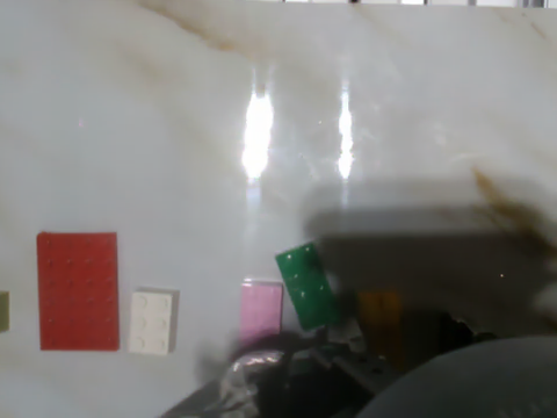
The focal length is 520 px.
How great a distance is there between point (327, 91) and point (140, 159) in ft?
0.26

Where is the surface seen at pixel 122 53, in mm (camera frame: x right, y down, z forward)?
(-62, -62, 215)

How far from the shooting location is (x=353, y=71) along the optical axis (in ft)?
0.68

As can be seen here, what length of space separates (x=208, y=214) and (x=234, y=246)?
1.7cm

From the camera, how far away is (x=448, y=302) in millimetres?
206

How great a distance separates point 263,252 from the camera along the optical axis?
0.697 feet

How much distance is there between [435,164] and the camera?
20.4 centimetres

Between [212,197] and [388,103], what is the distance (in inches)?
3.12

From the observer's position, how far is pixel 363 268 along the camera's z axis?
0.685 ft

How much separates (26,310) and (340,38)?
0.554 ft

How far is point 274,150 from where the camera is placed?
210 mm

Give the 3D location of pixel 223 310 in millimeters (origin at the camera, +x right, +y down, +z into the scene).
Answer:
(-22, 41, 215)

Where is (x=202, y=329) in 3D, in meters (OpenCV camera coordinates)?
(-0.031, 0.049, 0.216)

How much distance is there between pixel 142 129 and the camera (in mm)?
215

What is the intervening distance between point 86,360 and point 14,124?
0.329ft

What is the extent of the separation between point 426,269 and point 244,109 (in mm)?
97

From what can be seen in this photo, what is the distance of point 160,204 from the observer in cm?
21.6

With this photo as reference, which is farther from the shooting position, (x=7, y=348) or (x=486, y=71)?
(x=7, y=348)

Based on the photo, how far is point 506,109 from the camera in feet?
0.66
